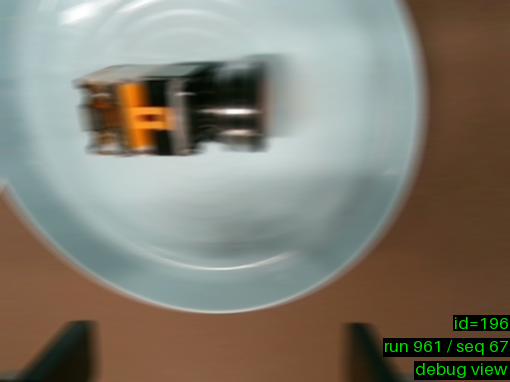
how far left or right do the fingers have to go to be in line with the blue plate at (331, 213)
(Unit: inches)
1.9in right to line up with the blue plate at (331, 213).
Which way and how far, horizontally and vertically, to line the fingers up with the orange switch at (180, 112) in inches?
0.5in left and 3.5in up, then it's aligned.
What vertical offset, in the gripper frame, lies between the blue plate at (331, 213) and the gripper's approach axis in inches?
Go 1.8in up.
